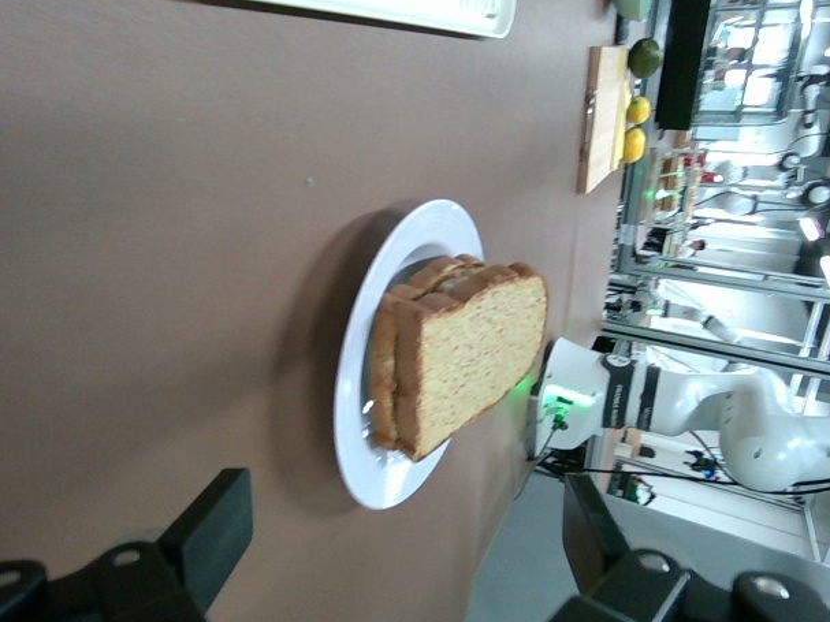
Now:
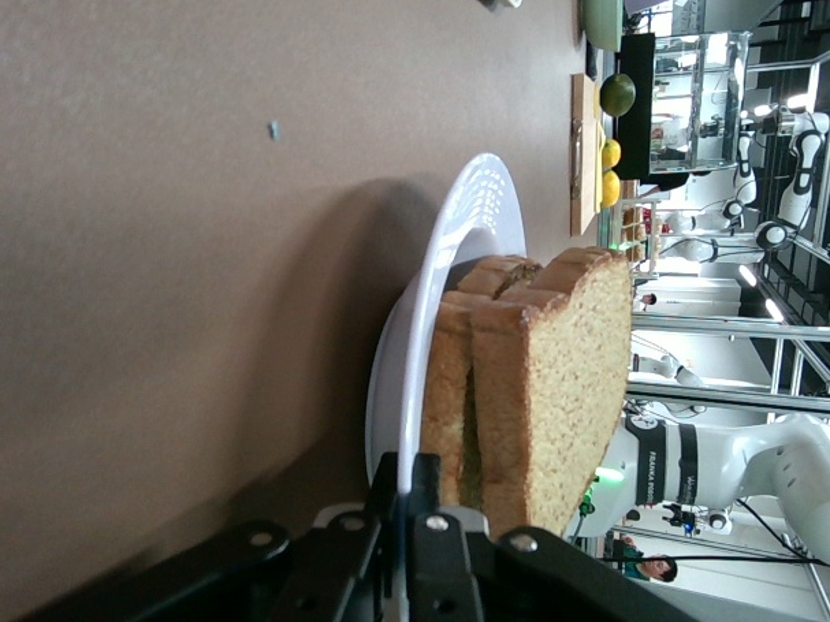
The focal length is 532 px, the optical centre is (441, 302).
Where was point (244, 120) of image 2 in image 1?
[294, 182]
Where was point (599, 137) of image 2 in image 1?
[623, 98]
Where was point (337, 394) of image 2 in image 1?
[338, 315]
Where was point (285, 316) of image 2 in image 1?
[311, 275]
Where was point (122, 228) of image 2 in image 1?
[243, 242]
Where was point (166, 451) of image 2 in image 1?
[255, 334]
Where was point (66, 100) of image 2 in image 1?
[226, 195]
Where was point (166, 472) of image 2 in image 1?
[255, 343]
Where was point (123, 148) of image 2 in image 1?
[244, 208]
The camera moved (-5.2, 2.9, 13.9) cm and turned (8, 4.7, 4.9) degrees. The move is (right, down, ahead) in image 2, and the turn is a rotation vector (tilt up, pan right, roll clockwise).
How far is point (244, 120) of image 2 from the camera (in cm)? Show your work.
Same point in image 1: (294, 182)
Lens distortion: small
Without the rotation = (294, 182) rotated by (-8, -4.7, -4.9) degrees = (243, 271)
Shift in y = 271 − 120 = 151 px
Pixels from centre = 271 − 302 = -31 px
Depth = (focal length × move down − pixels from centre × move ahead) ÷ shift = (532 × 2.9 − (-31) × 13.9) ÷ 151 = (1542.8 − (-430.9)) ÷ 151 = 1973.7 ÷ 151 = 13.1 cm
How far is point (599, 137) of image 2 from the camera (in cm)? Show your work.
Same point in image 1: (623, 98)
Lens distortion: small
Without the rotation = (623, 98) rotated by (-8, -4.7, -4.9) degrees = (555, 171)
Shift in x = 555 − 599 = -44 px
Pixels from centre = 555 − 441 = 114 px
Depth = (focal length × move right − pixels from centre × move ahead) ÷ shift = (532 × (-5.2) − 114 × 13.9) ÷ (-44) = (-2766.4 − 1584.6) ÷ (-44) = -4351 ÷ (-44) = 98.9 cm
